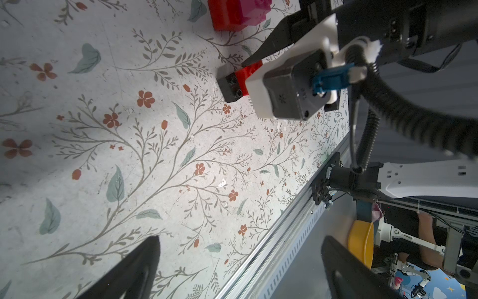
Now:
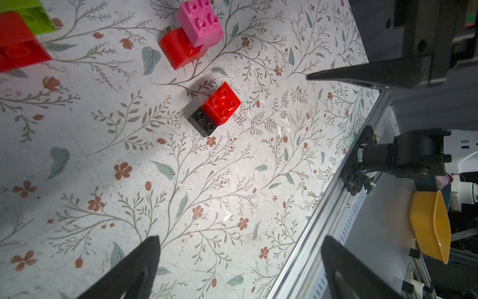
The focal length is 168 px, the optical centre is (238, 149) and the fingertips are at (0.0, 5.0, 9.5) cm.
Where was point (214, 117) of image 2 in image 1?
[243, 87]
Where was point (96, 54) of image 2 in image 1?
out of view
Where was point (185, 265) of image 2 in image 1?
[176, 216]
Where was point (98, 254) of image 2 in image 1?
[98, 173]
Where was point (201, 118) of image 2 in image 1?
[233, 83]
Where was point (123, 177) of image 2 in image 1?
[144, 105]
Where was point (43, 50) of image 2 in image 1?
out of view
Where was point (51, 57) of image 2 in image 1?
out of view
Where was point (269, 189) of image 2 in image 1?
[259, 173]
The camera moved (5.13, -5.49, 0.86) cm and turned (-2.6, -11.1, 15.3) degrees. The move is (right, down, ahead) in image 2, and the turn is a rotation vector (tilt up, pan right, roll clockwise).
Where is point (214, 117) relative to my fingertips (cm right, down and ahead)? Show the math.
Match in image 1: (243, 87)
Lens distortion: small
Corrected for the turn = (243, 87) rotated by (2.6, 11.1, -15.3) degrees = (258, 74)
Shift in x = 258 − 214 = 44 px
Pixels from centre = 258 − 238 = 20 px
Depth = (focal length × move right − pixels from centre × move ahead) / shift = (168 × 5.13 − 20 × 0.86) / 44 = (861.84 − 17.2) / 44 = 844.64 / 44 = 19.2 cm
Right of the camera ≈ -2.7 cm
Down from the camera ≈ -3.4 cm
From the fingertips = (right, down, depth) − fingertips = (-2.7, -3.4, 19.2) − (0.0, 5.0, 9.5) = (-2.7, -8.4, 9.7) cm
Between the fingers? no
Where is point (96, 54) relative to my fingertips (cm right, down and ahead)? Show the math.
Match in image 1: out of view, so can't triangulate
Depth ≈ 16.9 cm
Right of the camera ≈ -14.3 cm
Down from the camera ≈ -9.0 cm
From the fingertips = (right, down, depth) − fingertips = (-14.3, -9.0, 16.9) − (0.0, 5.0, 9.5) = (-14.3, -14.0, 7.4) cm
Between the fingers? no
